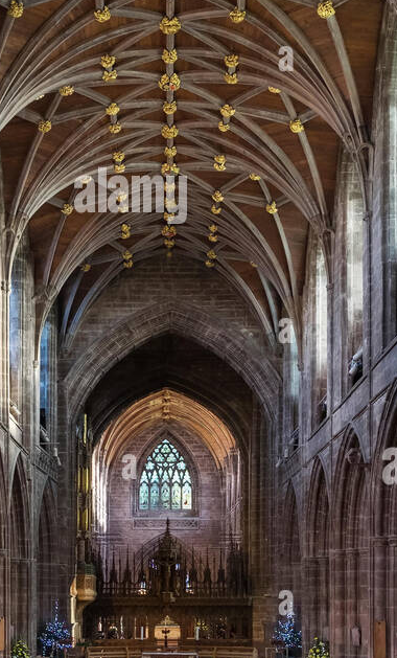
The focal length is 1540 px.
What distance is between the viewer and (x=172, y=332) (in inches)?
2265

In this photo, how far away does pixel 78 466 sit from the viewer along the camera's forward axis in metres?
61.4

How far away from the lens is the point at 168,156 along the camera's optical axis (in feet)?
146

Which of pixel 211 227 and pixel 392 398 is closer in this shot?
pixel 392 398

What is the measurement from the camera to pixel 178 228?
52287 mm

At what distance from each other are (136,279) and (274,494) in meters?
10.5

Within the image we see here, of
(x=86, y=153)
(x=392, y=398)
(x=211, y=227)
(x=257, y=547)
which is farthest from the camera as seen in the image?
(x=257, y=547)

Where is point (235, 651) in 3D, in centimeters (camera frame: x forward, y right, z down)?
(5217, 122, 1072)

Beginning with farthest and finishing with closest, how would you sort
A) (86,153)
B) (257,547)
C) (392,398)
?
(257,547), (86,153), (392,398)

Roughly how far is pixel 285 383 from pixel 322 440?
413 inches

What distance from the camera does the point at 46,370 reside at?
5457 centimetres

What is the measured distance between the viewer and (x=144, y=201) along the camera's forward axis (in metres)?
48.6

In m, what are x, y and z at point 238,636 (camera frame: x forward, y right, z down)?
(62.33, 1.58, 12.23)

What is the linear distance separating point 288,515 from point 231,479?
2248 centimetres

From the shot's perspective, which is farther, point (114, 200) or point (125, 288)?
point (125, 288)

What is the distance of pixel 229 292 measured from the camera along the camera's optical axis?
56772mm

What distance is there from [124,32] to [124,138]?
7.21 m

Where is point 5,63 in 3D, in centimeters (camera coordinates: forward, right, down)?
(3388, -429, -590)

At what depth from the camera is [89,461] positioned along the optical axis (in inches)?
2688

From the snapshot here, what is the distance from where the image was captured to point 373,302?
1355 inches

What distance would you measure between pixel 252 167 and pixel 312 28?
33.7 ft

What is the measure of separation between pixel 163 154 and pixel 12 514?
1150 cm

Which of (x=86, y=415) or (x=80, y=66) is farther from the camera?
(x=86, y=415)
